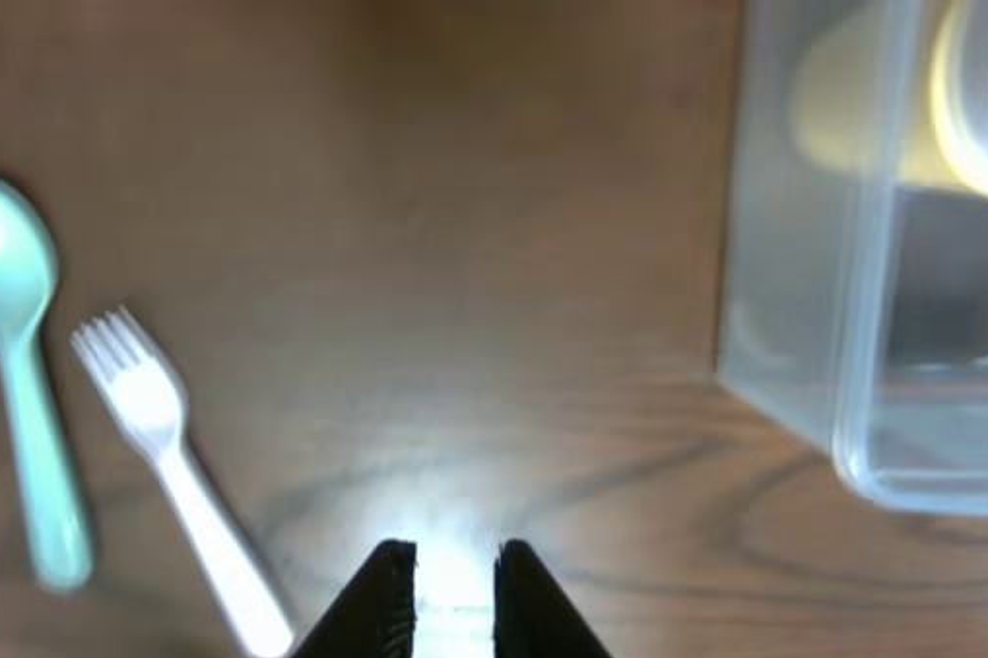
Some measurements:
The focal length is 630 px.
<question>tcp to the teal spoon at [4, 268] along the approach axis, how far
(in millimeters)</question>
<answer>The along-axis distance from the fingertips to the teal spoon at [4, 268] works out to 150 mm.</answer>
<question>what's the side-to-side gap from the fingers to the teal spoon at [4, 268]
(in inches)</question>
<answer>The lateral offset of the teal spoon at [4, 268] from the gripper fingertips is 6.4 in to the left.</answer>
